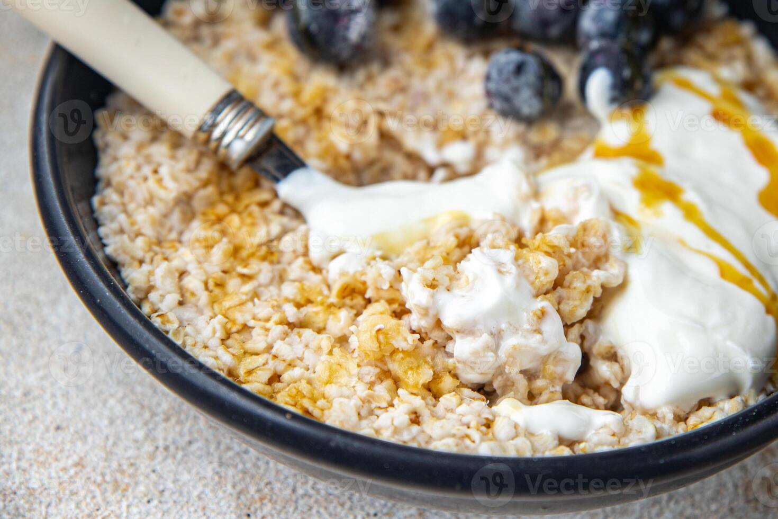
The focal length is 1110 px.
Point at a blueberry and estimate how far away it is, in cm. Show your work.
Position in the image: (522, 84)
Opposite edges: (487, 69), (559, 101)
Size in pixels = sqrt((559 - 487)**2 + (101 - 69)**2) = 79 px
Actual size ~ 1.5 cm
Distance from the camera = focal length * actual size / size in pixels = 1110 * 1.5 / 79 = 21.1 cm
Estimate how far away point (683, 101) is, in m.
0.21
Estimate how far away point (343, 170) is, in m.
0.21
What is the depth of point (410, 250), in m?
0.19
